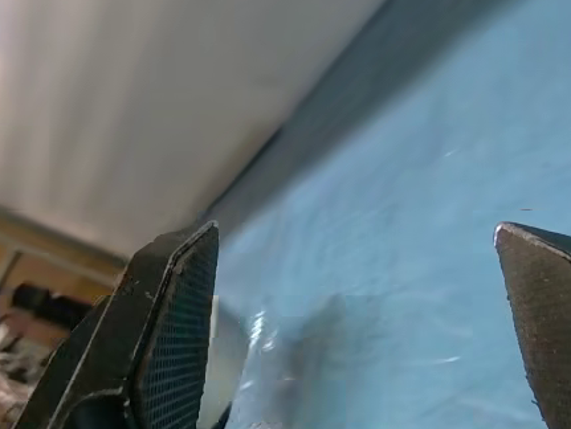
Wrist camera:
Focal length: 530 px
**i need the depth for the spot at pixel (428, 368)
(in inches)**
Approximately 10.2 inches

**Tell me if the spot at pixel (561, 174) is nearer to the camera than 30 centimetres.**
Yes

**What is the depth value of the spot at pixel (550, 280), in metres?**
Approximately 0.083 metres

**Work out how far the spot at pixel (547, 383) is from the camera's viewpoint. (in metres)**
Approximately 0.088 metres

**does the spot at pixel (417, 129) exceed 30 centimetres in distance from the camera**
Yes

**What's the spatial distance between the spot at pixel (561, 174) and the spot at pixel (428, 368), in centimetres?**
Approximately 11.3 centimetres

